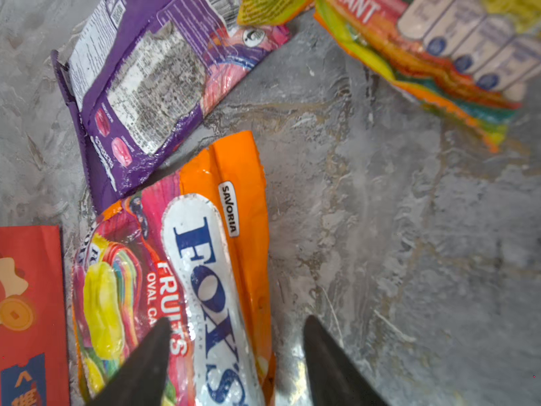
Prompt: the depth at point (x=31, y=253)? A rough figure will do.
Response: 16cm.

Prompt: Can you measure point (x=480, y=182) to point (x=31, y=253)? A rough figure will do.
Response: ~29cm

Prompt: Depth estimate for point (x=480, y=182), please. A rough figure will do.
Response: I'd say 10cm.

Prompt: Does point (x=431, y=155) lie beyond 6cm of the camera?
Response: yes

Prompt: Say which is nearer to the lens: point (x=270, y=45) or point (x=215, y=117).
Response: Point (x=270, y=45), by the look of it.

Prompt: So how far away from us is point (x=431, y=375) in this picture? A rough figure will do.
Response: Somewhere near 10cm.

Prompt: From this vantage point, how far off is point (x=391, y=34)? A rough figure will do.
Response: Maybe 7cm.

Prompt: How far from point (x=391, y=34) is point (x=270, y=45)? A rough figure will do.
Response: Somewhere around 6cm.

